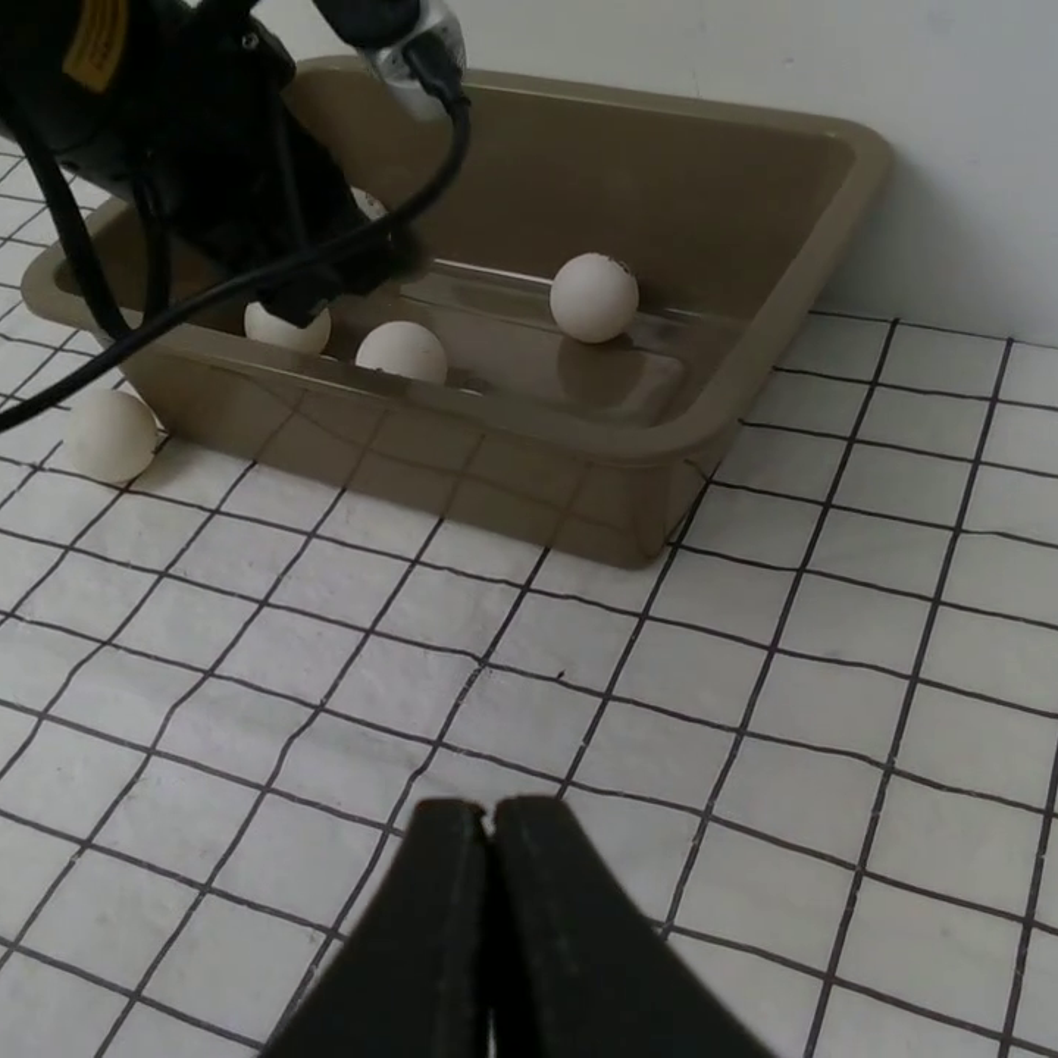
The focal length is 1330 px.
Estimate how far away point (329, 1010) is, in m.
0.081
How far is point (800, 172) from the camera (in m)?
0.567
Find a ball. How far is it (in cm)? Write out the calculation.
Location: (594, 288)
Endpoints: (554, 279), (631, 318)
Span in pixels = sqrt((631 - 554)^2 + (318 - 279)^2) = 86 px
Physical span ≈ 4.0 cm
Distance from the camera = focal length * physical span / span in pixels = 1330 * 4.0 / 86 = 61.9 cm
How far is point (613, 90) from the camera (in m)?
0.605
